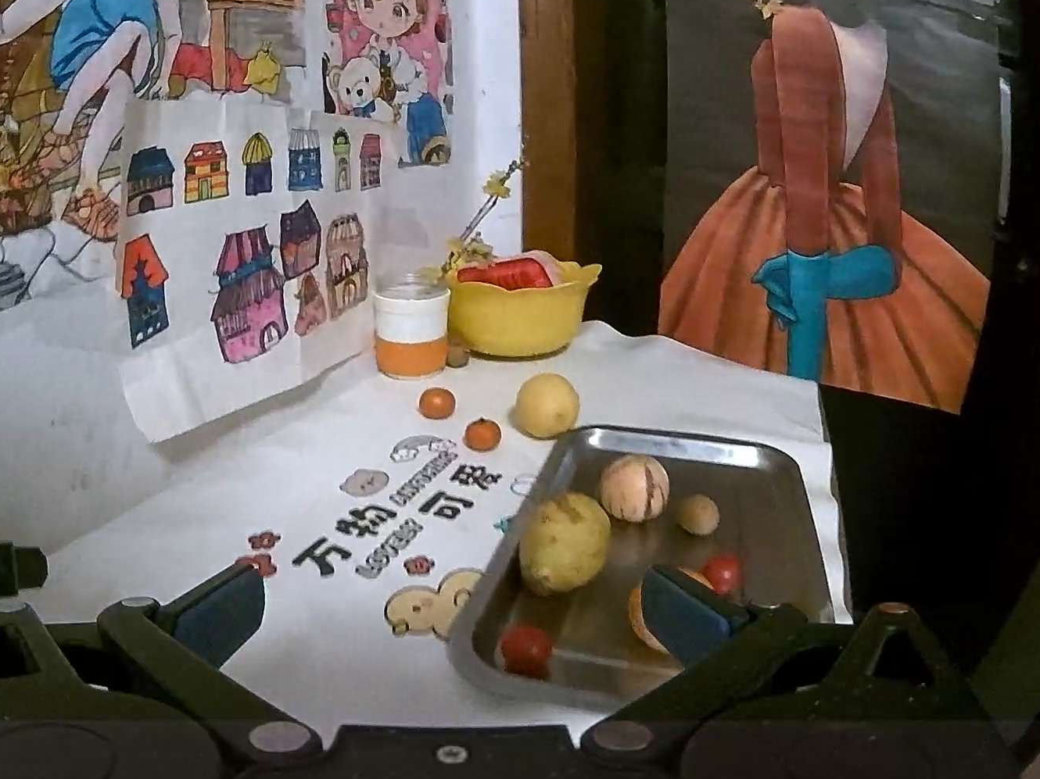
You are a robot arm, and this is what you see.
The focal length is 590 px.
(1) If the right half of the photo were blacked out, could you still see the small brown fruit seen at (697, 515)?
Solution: No.
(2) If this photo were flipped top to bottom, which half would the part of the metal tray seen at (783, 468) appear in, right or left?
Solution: Right.
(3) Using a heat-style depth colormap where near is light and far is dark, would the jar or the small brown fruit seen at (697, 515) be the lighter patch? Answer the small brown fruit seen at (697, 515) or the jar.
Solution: The small brown fruit.
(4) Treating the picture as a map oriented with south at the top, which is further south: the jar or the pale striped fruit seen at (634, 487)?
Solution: The jar.
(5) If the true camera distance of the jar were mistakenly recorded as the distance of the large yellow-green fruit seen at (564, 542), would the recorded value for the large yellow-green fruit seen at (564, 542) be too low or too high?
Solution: Too high.
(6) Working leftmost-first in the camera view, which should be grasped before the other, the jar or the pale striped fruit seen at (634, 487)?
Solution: The jar.
